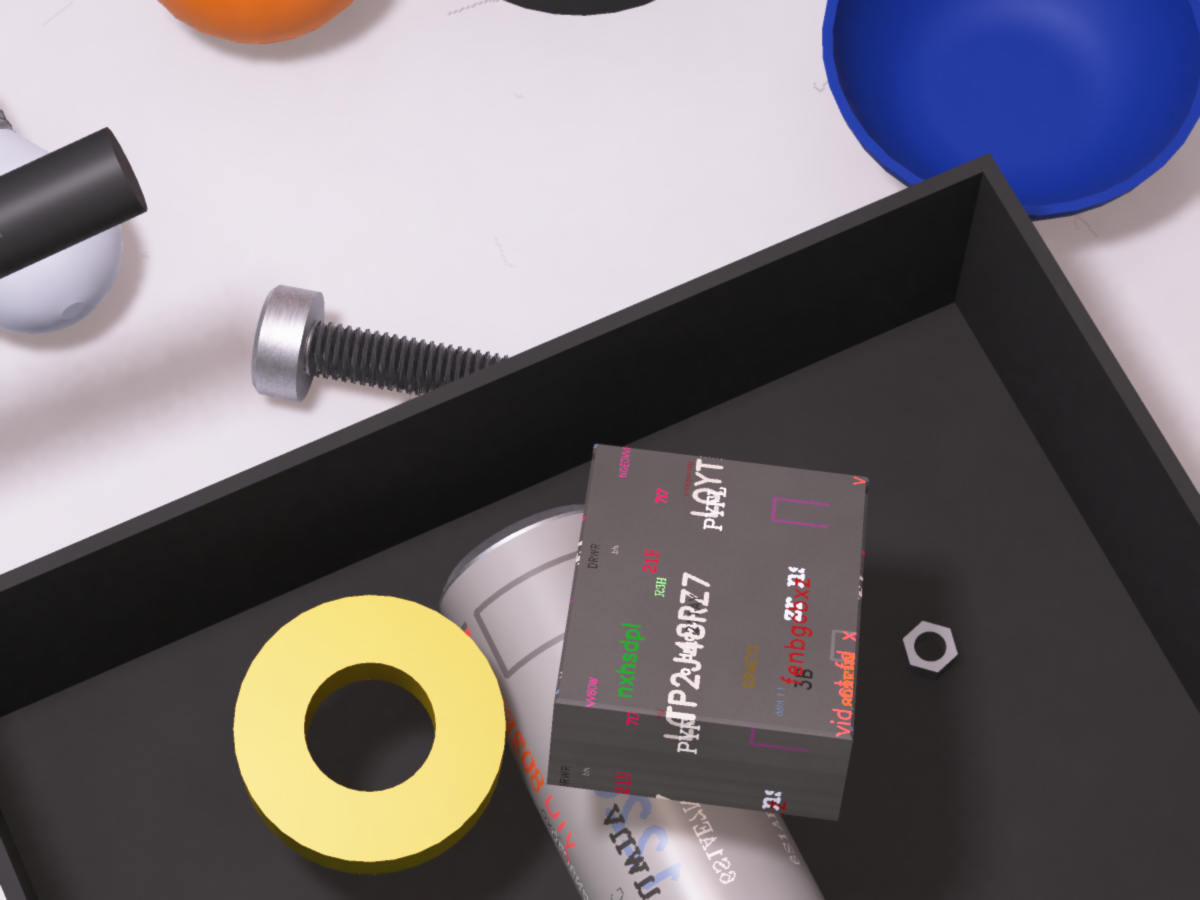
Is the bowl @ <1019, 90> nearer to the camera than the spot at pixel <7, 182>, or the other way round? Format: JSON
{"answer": "spot at pixel <7, 182>"}

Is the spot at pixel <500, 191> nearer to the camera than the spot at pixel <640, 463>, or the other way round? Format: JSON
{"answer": "spot at pixel <640, 463>"}

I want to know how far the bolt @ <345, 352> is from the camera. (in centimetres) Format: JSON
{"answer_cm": 84.8}

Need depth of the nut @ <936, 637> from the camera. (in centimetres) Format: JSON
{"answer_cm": 82.8}

